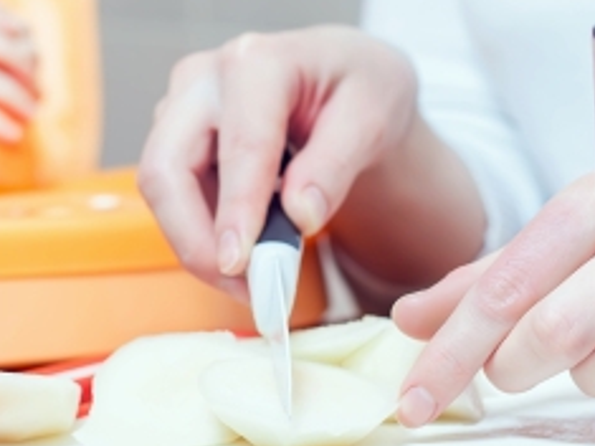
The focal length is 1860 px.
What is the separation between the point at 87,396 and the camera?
0.61 m

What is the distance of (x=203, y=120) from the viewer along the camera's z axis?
0.66 metres

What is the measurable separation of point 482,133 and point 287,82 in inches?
11.7

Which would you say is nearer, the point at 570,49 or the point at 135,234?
the point at 135,234

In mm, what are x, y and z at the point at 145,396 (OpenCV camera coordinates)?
(-43, 49, 534)

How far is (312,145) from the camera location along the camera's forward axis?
0.66m

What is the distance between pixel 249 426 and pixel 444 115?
0.46 metres

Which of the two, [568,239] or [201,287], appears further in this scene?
[201,287]

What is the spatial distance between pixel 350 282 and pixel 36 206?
0.49 ft

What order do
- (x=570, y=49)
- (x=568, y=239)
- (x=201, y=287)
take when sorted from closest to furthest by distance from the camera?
(x=568, y=239) < (x=201, y=287) < (x=570, y=49)

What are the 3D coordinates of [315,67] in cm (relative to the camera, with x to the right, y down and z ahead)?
(1, -6, 68)

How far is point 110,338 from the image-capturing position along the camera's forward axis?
72cm

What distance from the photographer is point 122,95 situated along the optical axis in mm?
1863

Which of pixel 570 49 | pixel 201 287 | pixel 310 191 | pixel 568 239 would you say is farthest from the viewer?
pixel 570 49

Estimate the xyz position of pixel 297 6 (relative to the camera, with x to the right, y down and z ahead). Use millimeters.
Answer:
(0, -178, 1524)

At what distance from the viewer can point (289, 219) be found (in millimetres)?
623

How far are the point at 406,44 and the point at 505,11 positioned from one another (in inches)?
4.0

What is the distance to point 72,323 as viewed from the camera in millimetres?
717

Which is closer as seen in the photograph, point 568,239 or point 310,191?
point 568,239

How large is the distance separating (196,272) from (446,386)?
16 centimetres

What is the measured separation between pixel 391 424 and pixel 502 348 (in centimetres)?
4

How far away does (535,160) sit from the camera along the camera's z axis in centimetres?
93

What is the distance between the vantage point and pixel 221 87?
0.66m
